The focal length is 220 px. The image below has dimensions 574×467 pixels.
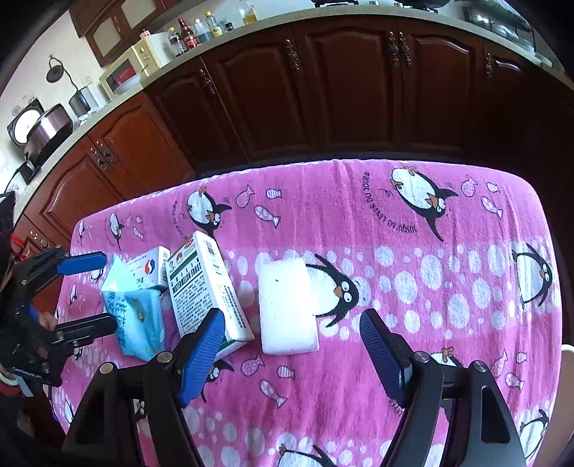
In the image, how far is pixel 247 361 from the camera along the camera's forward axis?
6.15 inches

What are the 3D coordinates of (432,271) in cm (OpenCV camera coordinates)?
(10.4, 1.1, 13.6)

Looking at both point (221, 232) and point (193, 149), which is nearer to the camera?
point (221, 232)

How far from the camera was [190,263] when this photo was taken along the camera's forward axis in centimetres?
17.4

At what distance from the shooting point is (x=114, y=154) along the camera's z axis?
0.68 meters

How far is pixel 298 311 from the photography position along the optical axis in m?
0.12

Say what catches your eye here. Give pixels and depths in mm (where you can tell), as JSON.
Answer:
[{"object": "green-and-white box", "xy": [204, 287], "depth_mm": 158}, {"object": "blue packet", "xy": [132, 312], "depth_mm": 160}, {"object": "white block", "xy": [287, 305], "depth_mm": 128}, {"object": "rice cooker", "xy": [39, 125]}, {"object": "microwave", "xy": [125, 75]}]

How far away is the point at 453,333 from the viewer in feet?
0.39

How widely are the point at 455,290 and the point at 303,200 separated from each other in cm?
13.7

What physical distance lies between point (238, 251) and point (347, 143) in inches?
38.32

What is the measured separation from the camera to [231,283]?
0.600 feet

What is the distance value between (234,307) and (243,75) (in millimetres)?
987

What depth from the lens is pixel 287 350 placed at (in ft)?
0.39

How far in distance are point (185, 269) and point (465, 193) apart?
241mm

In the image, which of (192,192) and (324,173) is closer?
(324,173)

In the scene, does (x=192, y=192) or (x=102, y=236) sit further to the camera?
(x=102, y=236)

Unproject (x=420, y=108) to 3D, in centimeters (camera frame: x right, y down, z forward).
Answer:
(56.8, -63.4, 67.4)

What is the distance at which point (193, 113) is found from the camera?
880 mm
